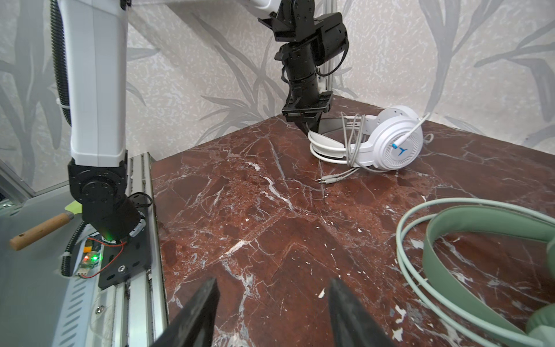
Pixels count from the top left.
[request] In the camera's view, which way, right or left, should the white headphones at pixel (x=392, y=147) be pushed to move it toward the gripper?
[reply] left
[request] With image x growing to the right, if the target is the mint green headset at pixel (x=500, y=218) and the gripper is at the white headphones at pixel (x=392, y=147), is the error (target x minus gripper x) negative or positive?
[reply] positive
